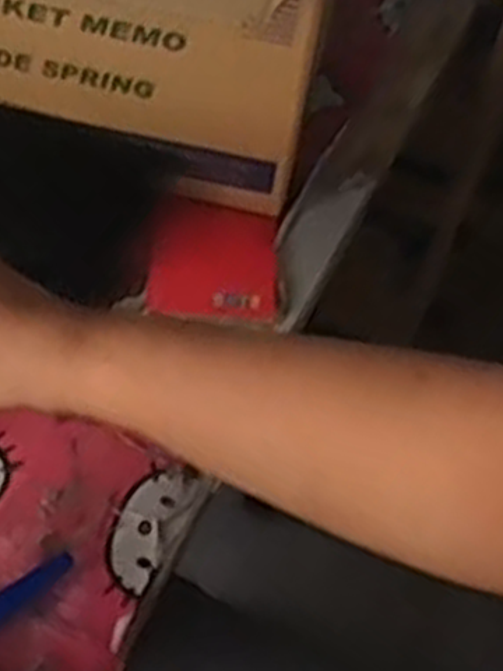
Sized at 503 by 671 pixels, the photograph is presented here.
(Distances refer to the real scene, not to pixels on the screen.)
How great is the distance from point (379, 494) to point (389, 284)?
32.99 inches

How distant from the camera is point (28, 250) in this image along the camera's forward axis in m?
0.716

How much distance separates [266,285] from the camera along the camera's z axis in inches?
28.32

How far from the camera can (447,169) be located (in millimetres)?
1205

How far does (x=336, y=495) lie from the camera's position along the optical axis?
457 mm

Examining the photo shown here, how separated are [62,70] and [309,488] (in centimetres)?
34.9

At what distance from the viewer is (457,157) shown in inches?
46.96

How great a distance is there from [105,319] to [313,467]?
105 millimetres

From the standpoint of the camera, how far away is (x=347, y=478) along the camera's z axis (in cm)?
45.1

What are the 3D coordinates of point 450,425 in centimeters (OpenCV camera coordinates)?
(7.5, 3.4, 43.5)

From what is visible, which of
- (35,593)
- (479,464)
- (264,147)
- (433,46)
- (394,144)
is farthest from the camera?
(433,46)

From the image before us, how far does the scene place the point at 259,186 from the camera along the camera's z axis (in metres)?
0.734

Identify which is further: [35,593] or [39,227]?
[39,227]

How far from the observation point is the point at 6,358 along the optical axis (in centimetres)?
45.6

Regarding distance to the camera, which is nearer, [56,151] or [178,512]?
[178,512]

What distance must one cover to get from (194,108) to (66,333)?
0.272 metres

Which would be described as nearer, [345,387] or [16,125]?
[345,387]

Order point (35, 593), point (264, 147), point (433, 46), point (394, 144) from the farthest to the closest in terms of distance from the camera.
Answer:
point (433, 46) > point (394, 144) > point (264, 147) > point (35, 593)

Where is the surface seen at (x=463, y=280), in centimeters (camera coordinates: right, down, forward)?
(30.3, -8.1, 162.8)

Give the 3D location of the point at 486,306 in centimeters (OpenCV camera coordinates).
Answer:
(33.9, -4.3, 164.6)

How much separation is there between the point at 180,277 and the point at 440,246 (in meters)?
0.615

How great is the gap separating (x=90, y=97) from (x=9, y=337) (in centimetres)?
28.5

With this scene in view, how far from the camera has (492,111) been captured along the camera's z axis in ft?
3.847
